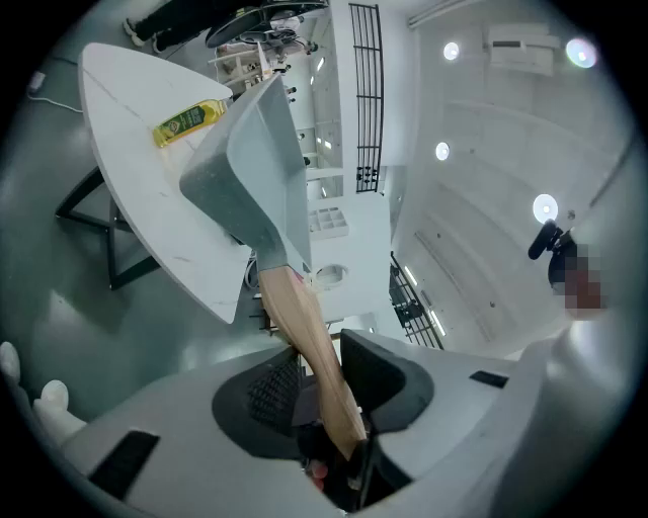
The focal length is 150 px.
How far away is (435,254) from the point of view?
182.79 inches

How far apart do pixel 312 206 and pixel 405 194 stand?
3.75 metres

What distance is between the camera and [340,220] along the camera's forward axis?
3.60m

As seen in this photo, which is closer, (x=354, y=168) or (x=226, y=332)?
(x=226, y=332)

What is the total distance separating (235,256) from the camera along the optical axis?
20.16 inches

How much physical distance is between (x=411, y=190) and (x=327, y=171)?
324.0cm

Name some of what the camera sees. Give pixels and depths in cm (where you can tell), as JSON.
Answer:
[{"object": "pan", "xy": [253, 172]}, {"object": "handle", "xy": [309, 334], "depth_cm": 9.2}]

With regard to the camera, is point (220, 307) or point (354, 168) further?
point (354, 168)

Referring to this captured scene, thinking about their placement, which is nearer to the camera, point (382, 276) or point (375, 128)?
point (382, 276)

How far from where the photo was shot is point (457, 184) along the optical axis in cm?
330.3

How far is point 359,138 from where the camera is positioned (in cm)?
367.9

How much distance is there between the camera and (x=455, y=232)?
3819 millimetres

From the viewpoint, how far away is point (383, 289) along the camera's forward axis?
265.1cm

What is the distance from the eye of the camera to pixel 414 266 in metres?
5.62

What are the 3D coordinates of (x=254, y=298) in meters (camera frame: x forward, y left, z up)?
(2.104, 1.018, -0.599)

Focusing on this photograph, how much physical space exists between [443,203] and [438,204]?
0.20m

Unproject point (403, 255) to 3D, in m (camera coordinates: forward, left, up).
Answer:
(6.158, -3.436, 0.129)

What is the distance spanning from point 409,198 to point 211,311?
21.047 feet
